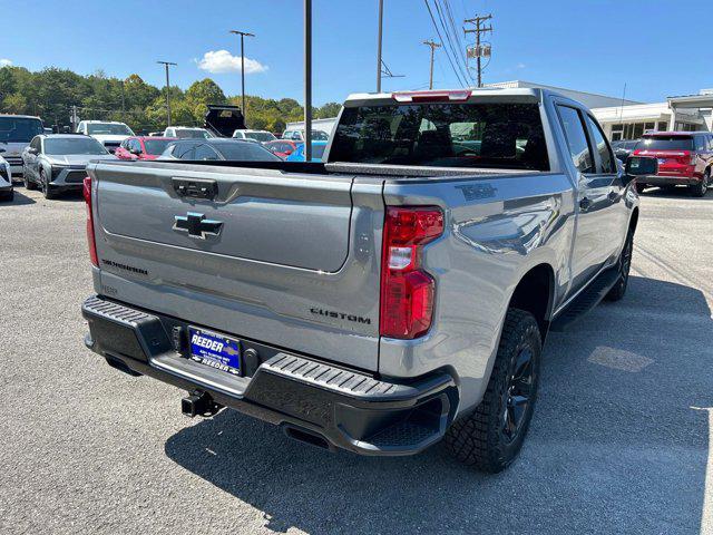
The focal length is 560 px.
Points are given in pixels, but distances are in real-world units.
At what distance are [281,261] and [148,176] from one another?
0.91m

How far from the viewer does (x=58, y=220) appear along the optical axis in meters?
11.2

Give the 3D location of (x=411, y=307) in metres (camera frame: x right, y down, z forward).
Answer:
(0.21, 0.15, 2.10)

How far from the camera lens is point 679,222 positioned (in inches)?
486

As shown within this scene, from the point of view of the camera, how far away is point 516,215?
278cm

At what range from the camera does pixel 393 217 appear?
2.04 metres

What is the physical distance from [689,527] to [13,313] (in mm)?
5697

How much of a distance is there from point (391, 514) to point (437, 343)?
0.99 metres

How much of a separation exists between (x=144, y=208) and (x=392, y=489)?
1.87m

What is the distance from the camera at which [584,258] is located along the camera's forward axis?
13.8ft

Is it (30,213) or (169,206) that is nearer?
(169,206)

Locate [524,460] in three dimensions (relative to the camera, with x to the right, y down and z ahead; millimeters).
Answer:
(931, 1073, 3113)

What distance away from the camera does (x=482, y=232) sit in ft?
7.95

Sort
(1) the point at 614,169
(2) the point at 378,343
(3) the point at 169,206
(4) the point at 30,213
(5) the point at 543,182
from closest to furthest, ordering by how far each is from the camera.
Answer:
(2) the point at 378,343, (3) the point at 169,206, (5) the point at 543,182, (1) the point at 614,169, (4) the point at 30,213

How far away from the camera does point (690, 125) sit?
53.9 m

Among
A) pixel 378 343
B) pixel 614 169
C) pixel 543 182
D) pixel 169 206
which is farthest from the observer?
pixel 614 169

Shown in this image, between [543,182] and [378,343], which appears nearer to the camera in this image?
[378,343]

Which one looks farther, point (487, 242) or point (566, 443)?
point (566, 443)

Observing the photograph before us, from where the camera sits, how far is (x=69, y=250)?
8445 millimetres

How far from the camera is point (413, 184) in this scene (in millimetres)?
2072

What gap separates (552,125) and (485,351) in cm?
190

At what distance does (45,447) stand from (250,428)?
1.13 metres

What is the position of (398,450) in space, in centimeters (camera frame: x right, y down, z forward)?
(16, 70, 214)
